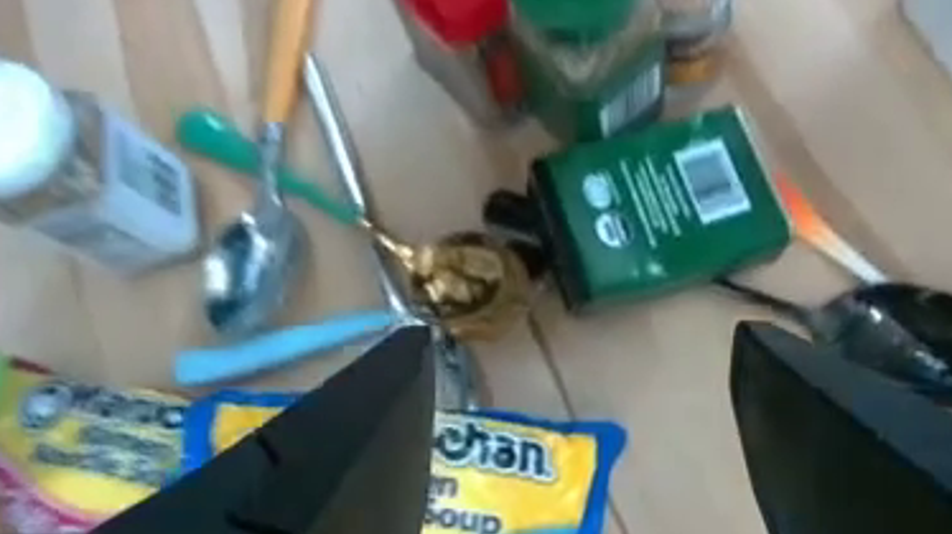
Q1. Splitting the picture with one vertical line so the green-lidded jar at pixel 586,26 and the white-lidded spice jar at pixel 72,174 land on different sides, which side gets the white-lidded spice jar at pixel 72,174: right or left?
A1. Left.

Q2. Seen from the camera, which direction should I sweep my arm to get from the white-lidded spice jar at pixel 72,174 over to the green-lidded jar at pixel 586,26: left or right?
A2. Right.

